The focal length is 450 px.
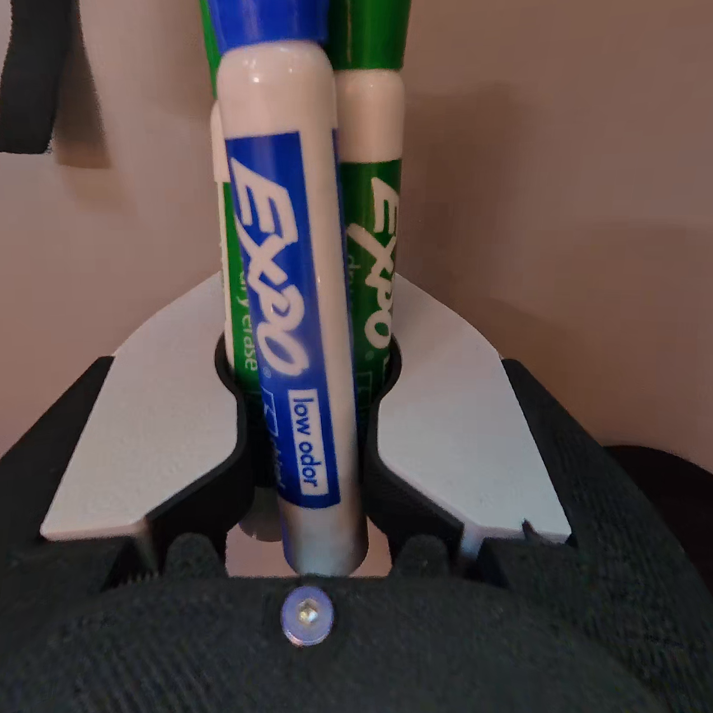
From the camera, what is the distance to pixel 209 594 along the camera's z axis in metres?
0.053

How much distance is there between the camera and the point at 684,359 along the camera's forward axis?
7.26 inches

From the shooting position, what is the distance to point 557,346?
183mm

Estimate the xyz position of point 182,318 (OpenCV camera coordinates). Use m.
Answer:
(-0.041, -0.009, 0.100)

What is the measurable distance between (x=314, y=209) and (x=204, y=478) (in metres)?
0.044

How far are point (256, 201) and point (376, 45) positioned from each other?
0.100 ft

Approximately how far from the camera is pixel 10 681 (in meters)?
0.045

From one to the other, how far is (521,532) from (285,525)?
0.044m

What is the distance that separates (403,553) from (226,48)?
7.0 centimetres

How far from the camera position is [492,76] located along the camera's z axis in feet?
0.466

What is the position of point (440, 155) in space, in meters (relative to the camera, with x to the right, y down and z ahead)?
(0.028, -0.070, 0.153)

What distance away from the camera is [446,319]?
0.353ft

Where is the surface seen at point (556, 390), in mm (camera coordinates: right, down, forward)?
(78, 12, 191)

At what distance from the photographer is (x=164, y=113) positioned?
145 mm

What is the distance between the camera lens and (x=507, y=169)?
155 millimetres

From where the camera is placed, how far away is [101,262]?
6.60 inches
